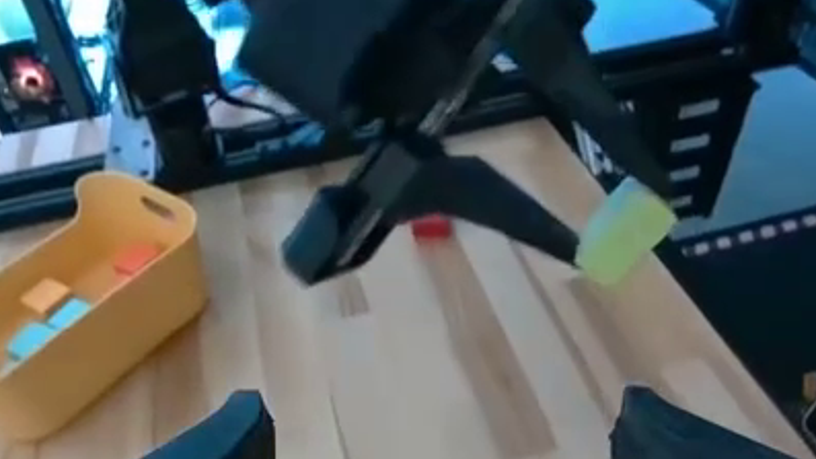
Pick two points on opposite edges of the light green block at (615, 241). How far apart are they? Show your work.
Actual span ≈ 3.0 cm
Edge pixels: (586, 275), (655, 195)
Span in pixels = sqrt((655 - 586)^2 + (275 - 195)^2) = 106 px
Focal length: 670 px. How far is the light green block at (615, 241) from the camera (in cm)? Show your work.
Depth = focal length * actual span / span in pixels = 670 * 3.0 / 106 = 19.0 cm
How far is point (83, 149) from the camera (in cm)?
72.3
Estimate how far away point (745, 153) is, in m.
1.979
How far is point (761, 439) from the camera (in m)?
0.406
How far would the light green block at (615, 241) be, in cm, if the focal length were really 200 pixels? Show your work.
Depth = focal length * actual span / span in pixels = 200 * 3.0 / 106 = 5.7 cm
